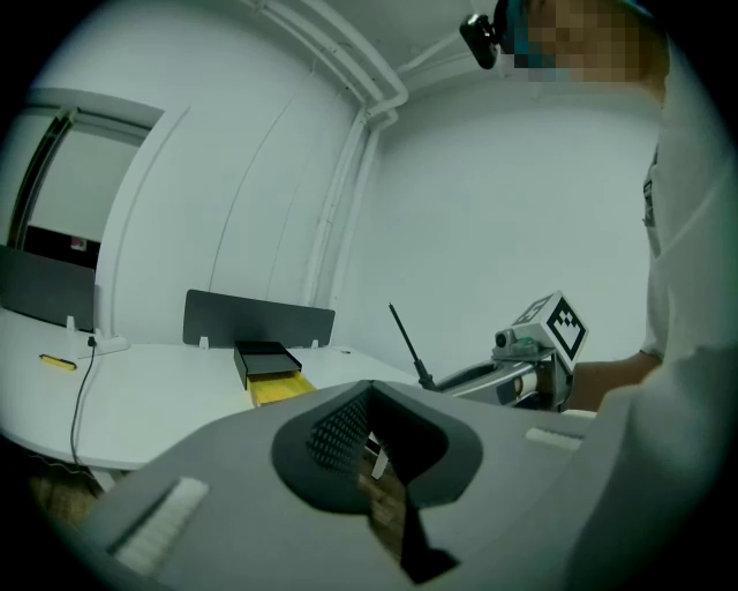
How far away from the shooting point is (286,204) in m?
0.894

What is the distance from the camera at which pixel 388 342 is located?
108.0cm

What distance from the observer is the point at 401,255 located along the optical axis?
1.138m

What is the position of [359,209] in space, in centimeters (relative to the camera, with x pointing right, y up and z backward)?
(-7.6, 63.6, -121.4)

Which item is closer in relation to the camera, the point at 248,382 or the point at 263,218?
the point at 248,382

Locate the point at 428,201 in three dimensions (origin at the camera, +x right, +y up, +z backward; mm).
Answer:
(407, 649, -1087)

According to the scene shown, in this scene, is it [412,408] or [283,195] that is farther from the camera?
[283,195]

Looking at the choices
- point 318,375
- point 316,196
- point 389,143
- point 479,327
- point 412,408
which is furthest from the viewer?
point 389,143

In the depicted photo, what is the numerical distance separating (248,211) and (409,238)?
977mm

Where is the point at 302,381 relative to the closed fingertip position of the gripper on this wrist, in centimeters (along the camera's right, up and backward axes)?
(-24.8, -25.9, -45.7)

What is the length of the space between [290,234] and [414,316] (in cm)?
88.6

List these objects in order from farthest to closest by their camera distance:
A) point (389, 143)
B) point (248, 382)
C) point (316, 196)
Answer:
point (389, 143), point (316, 196), point (248, 382)

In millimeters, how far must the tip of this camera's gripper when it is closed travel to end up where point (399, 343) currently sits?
973

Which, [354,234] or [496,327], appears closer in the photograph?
[496,327]

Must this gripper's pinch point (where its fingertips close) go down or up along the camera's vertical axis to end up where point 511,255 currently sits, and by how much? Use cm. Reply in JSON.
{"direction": "up", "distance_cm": 25.8}

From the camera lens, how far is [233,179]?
0.651 m

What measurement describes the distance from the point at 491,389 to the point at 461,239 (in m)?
0.995

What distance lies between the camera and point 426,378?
157 mm

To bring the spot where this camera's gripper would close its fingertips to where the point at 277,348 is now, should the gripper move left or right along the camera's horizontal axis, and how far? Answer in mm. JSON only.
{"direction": "left", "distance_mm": 405}

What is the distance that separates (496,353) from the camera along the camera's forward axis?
0.188 m

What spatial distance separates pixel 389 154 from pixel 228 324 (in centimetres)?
187.5

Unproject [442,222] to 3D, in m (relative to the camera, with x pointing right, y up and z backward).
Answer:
(0.460, 0.462, -1.009)

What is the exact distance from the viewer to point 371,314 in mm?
1189

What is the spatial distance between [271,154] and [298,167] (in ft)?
0.601

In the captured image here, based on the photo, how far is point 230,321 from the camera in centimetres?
65.2

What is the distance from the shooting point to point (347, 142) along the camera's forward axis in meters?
1.071

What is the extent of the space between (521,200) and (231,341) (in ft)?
5.482
